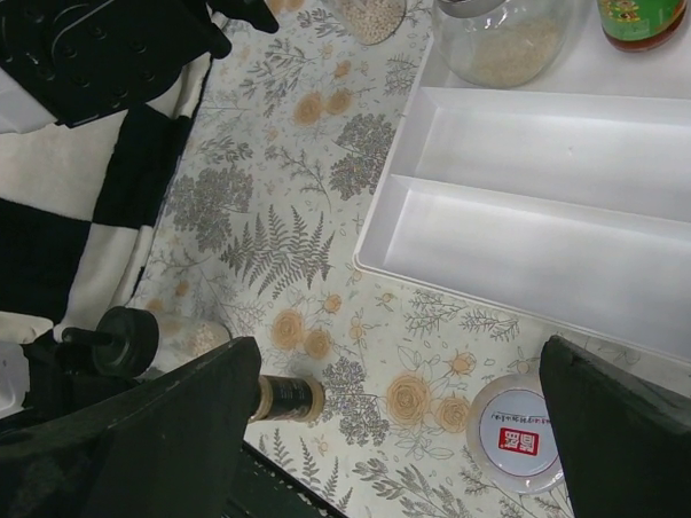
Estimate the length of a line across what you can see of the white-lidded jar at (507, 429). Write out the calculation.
True span ≈ 5.9 cm
Endpoints: (495, 379), (524, 492)
Span in pixels = √((524 - 495)² + (492 - 379)²) = 117 px
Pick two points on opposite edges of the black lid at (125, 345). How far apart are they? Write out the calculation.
True span ≈ 5.8 cm
Endpoints: (120, 376), (132, 308)
Span in pixels = √((132 - 120)² + (376 - 308)²) = 69 px
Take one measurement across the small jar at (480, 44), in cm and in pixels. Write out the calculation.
True span ≈ 9.5 cm
Endpoints: (434, 44), (562, 44)
Span in pixels = 562 - 434 = 128 px
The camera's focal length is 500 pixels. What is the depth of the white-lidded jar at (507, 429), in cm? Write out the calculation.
Distance from the camera = focal length · true span / span in pixels = 500 · 5.9 / 117 = 25.2 cm
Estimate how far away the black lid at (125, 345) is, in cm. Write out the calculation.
Distance from the camera = focal length · true span / span in pixels = 500 · 5.8 / 69 = 42.0 cm
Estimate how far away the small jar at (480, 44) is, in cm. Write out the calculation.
Distance from the camera = focal length · true span / span in pixels = 500 · 9.5 / 128 = 37.1 cm
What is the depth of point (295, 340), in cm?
47.0
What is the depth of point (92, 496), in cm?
7.0
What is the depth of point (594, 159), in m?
0.37
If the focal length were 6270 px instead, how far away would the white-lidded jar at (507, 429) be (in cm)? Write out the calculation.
Distance from the camera = focal length · true span / span in pixels = 6270 · 5.9 / 117 = 316.2 cm
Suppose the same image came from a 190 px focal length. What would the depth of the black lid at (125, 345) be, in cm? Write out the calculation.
Distance from the camera = focal length · true span / span in pixels = 190 · 5.8 / 69 = 16.0 cm
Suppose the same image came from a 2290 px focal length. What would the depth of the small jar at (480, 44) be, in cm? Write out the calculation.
Distance from the camera = focal length · true span / span in pixels = 2290 · 9.5 / 128 = 170.0 cm
